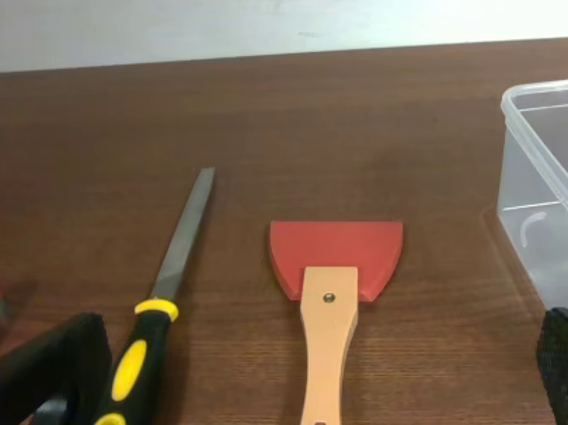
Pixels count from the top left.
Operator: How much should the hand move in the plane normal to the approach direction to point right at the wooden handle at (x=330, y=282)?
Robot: Right 0.2cm; down 11.5cm.
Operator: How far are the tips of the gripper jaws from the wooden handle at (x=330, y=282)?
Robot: 19.4cm.
